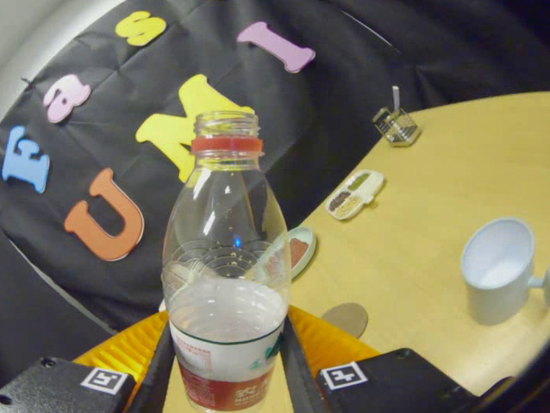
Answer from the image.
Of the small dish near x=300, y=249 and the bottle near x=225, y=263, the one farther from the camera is the small dish.
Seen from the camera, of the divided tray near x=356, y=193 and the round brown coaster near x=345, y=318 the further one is the divided tray.
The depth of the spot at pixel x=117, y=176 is 29.5 inches.
